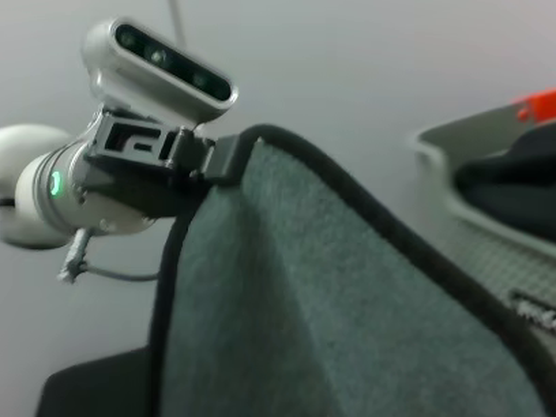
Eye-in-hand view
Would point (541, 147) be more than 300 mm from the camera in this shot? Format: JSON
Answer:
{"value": true}
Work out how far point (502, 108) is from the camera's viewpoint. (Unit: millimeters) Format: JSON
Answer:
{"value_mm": 698}
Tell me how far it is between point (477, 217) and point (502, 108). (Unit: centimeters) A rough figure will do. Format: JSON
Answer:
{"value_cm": 17}
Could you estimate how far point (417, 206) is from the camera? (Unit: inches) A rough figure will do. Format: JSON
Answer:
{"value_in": 32}
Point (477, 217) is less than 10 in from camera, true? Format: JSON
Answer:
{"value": false}
